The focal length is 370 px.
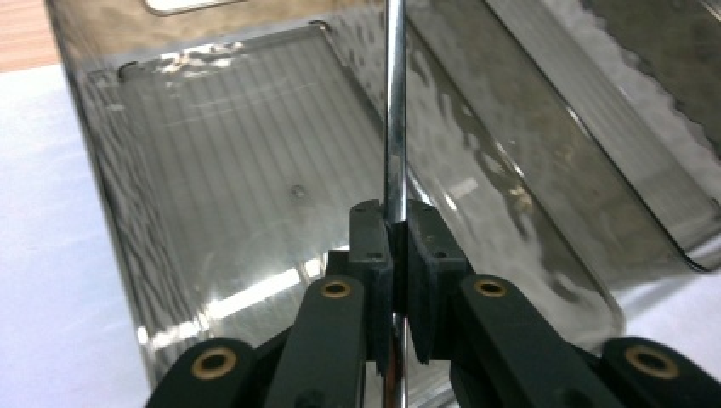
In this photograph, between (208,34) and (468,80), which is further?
(208,34)

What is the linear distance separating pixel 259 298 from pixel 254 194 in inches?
2.36

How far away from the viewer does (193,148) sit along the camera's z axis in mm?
221

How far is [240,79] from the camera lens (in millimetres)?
247

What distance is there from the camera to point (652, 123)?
0.280 m

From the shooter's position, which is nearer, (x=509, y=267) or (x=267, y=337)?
(x=267, y=337)

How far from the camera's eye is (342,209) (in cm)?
21.9

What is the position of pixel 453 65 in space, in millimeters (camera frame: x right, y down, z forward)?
(62, -90, 240)

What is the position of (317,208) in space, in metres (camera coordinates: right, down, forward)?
(-0.024, 0.003, 0.217)

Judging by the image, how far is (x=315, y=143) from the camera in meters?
0.234

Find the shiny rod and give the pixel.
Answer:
(395, 111)

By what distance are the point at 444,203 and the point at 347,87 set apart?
0.104 meters

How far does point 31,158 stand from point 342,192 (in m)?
0.176

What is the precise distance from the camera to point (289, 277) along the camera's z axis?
0.648 ft

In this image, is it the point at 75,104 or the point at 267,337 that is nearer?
the point at 75,104

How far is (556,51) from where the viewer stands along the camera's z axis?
11.95 inches

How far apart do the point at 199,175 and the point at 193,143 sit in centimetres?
2.3

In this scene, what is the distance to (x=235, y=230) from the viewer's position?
0.204m
